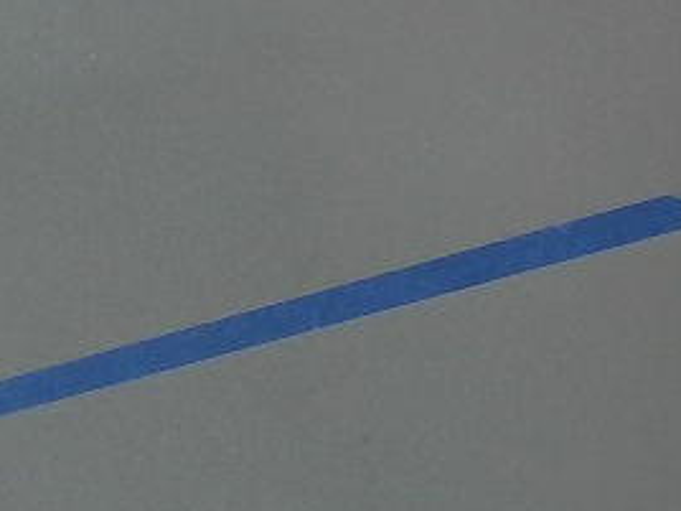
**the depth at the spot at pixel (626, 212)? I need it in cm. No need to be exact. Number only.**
31

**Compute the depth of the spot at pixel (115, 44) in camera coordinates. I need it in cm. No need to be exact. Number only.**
35

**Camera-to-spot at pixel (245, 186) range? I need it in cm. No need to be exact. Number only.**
34

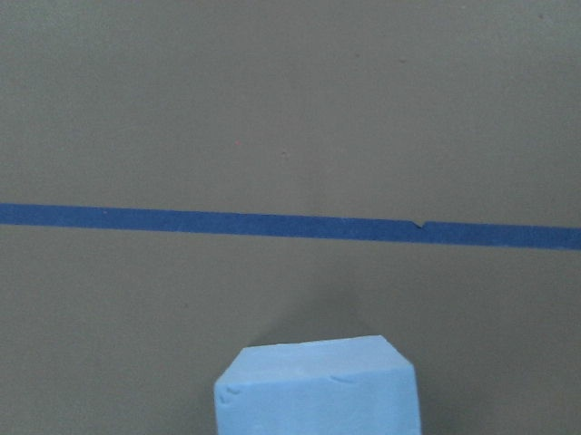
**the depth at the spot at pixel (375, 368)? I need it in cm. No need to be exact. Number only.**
13

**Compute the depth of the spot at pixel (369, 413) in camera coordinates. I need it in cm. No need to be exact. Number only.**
13

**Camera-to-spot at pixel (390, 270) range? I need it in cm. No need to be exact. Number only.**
19

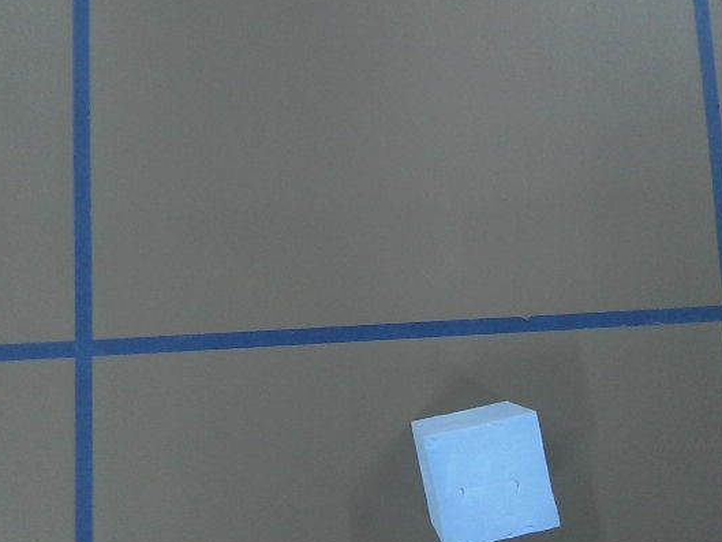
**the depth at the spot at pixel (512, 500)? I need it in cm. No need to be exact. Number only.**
32

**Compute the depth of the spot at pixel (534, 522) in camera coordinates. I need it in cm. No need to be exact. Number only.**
32

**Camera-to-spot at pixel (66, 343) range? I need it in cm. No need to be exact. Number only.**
38

